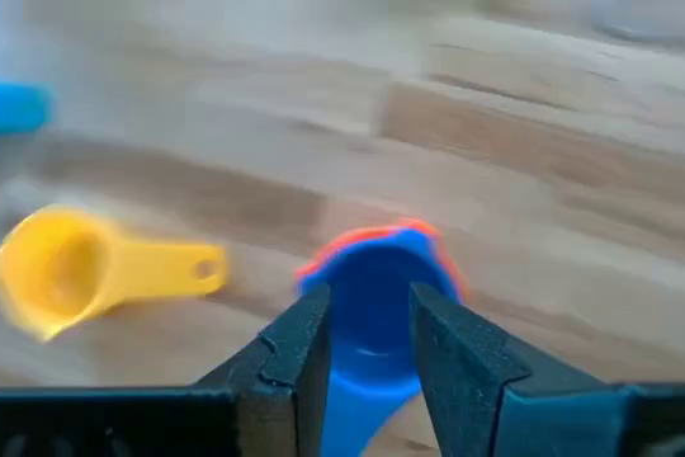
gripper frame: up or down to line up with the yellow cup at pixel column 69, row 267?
down

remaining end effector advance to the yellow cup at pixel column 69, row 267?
15.7 centimetres

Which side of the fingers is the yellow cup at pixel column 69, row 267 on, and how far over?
19.4 centimetres left

